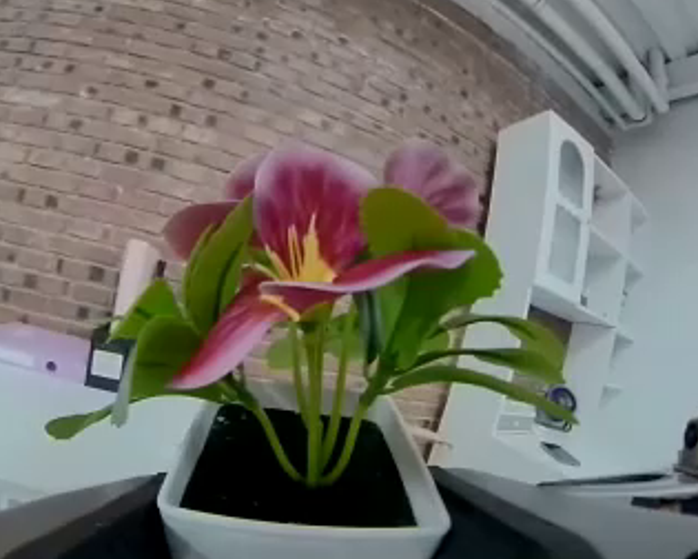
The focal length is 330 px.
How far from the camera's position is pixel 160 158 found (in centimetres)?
86.3

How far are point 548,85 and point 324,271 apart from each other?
2.180m

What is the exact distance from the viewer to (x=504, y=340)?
107.8 cm

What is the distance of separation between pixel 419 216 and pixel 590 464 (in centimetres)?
169.3

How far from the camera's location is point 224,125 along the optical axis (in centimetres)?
94.2

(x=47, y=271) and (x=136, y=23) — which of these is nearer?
(x=47, y=271)

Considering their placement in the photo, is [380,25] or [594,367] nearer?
[380,25]

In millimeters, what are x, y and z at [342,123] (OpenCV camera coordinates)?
(-13, -538, 1105)

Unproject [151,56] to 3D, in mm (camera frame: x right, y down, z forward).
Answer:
(-591, -719, 839)

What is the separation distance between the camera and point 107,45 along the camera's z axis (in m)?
0.777

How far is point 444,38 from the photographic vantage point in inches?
51.82

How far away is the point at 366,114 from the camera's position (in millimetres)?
1144

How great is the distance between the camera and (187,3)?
34.57 inches

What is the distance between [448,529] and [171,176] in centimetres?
103.5

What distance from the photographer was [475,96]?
1373 millimetres

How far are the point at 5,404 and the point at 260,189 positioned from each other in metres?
0.672

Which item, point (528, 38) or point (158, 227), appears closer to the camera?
point (158, 227)

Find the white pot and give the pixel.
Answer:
(304, 520)
